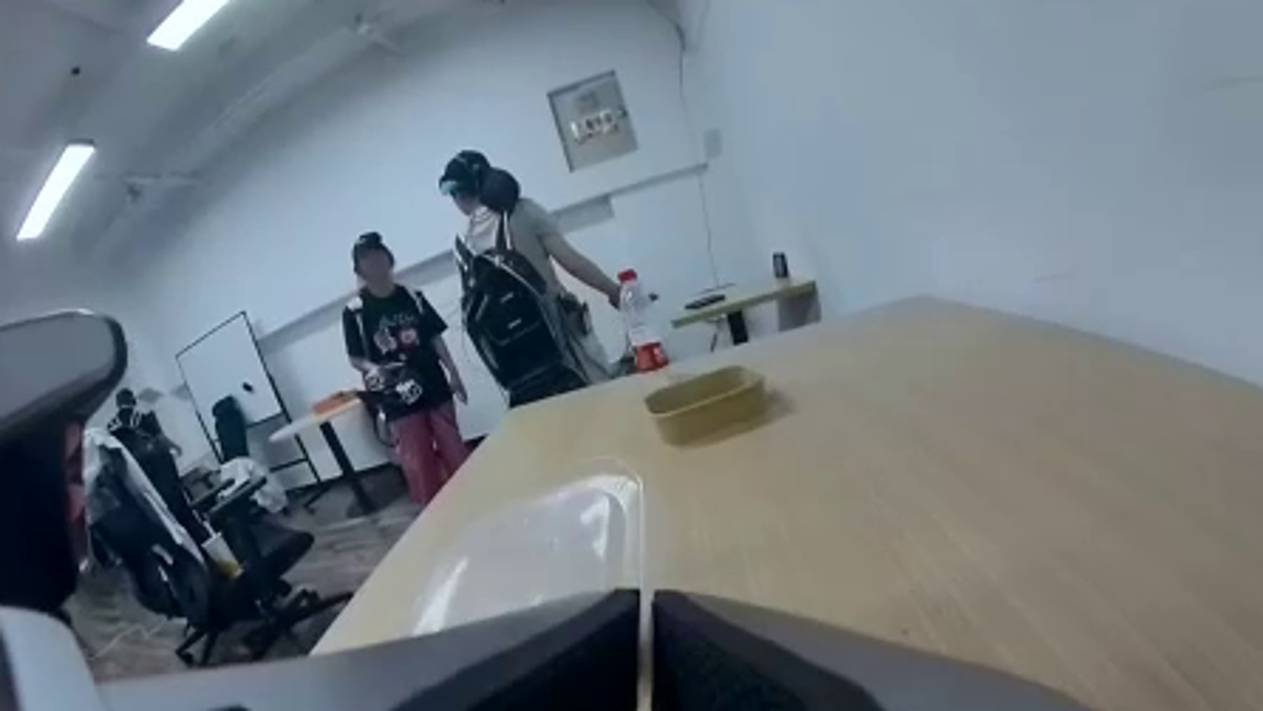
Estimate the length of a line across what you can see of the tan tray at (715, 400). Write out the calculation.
True span ~ 15.2 cm
Edges: (653, 420), (761, 388)
Apparent span = sqrt((761 - 653)**2 + (420 - 388)**2) = 113 px
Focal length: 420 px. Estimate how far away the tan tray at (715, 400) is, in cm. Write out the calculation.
Distance from the camera = focal length * true span / apparent span = 420 * 15.2 / 113 = 56.5 cm
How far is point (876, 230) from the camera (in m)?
1.08
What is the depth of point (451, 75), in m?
2.47
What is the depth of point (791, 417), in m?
0.53
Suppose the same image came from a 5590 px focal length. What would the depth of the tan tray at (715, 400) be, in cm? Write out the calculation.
Distance from the camera = focal length * true span / apparent span = 5590 * 15.2 / 113 = 751.9 cm
